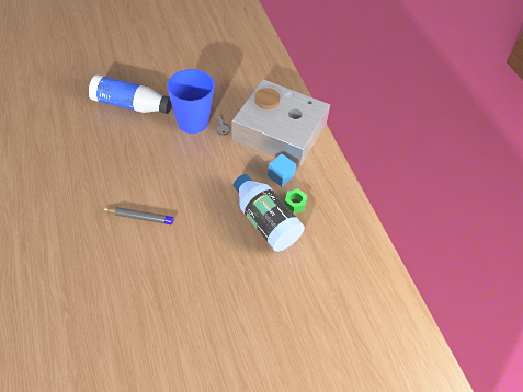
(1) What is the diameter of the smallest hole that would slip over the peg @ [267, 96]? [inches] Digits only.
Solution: 1.7
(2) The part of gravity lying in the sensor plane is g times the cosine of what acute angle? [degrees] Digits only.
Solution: 54
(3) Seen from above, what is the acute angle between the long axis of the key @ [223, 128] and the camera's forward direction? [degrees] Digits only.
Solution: 17
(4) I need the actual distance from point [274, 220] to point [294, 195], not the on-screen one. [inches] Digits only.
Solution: 3.8
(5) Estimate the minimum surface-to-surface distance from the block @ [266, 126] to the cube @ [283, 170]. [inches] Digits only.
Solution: 0.5
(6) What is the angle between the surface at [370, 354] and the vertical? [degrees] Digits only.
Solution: 90
